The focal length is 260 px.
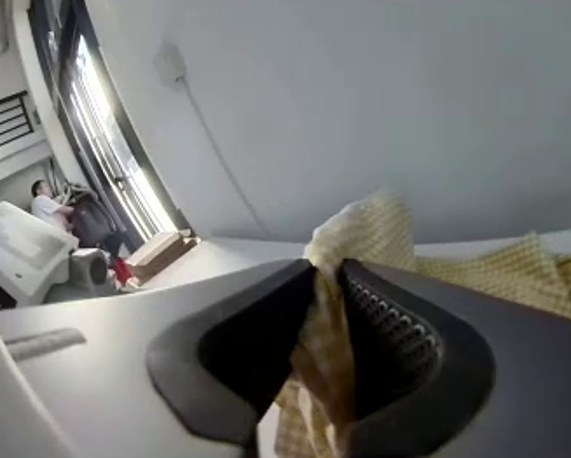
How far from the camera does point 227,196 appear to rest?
738 millimetres

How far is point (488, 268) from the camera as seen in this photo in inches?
8.97

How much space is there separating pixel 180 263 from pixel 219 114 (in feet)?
1.65

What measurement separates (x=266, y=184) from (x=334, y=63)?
0.33 m

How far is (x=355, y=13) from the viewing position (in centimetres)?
27.4

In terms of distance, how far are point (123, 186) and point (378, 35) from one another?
8.784ft

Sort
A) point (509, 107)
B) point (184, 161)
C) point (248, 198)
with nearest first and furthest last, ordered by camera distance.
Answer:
point (509, 107) → point (248, 198) → point (184, 161)

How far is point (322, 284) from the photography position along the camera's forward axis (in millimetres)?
118

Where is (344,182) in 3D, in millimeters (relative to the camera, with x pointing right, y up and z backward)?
(109, 83, -477)

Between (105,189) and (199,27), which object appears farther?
(105,189)

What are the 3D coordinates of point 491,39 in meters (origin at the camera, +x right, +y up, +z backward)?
(0.252, 0.213, -0.202)

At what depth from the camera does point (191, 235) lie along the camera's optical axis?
1039mm

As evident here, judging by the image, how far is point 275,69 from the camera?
41.1cm

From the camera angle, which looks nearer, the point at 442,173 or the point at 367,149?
the point at 442,173

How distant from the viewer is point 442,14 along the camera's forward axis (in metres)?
0.21

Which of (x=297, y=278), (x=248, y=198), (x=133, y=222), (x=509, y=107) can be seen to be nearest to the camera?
(x=297, y=278)

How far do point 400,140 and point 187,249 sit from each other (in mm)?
868

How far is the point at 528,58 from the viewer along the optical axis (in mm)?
190

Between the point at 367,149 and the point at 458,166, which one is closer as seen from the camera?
the point at 458,166

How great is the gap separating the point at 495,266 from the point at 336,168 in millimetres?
312

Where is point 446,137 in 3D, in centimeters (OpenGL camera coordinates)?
(23.0, 12.0, -31.8)

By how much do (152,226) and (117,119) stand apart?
1.09 metres

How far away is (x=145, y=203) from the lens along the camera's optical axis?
7.520 ft
